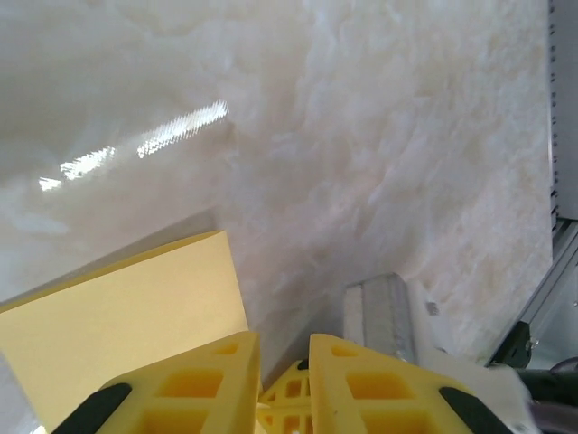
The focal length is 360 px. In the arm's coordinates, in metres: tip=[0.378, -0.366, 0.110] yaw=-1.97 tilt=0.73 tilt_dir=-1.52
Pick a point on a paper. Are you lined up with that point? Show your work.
Paper: at (157, 305)
Going straight down, the gripper lands at: (163, 270)
Gap right in the picture ≈ -0.003 m
Gap up in the picture ≈ -0.015 m
Picture right, in the arm's axes = (cos(yaw), sin(yaw)) = (cos(-1.97), sin(-1.97)) = (-0.389, -0.921)
Picture up, in the arm's axes = (-sin(yaw), cos(yaw)) = (0.921, -0.389)
Move = gap right × picture right + gap up × picture up = -0.003 × (-0.389, -0.921) + (-0.015) × (0.921, -0.389) = (-0.013, 0.009) m
Target = tip + move = (0.378, -0.366) + (-0.013, 0.009) = (0.365, -0.357) m
Distance to move = √((-0.013)² + 0.009²) = 0.016 m
Lined up (within 0.02 m)? 0.016 < 0.02, so yes
